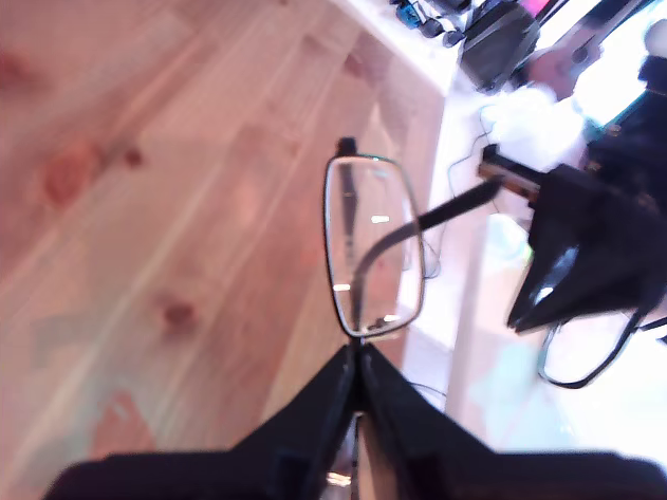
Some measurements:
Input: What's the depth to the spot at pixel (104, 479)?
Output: I'd say 5.6 cm.
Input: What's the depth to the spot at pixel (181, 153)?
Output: I'd say 31.0 cm.
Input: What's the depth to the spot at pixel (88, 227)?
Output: I'd say 25.1 cm.
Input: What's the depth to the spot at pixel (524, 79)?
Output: I'd say 322.4 cm.
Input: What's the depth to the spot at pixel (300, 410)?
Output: I'd say 9.4 cm.
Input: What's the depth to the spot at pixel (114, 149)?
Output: I'd say 28.3 cm.
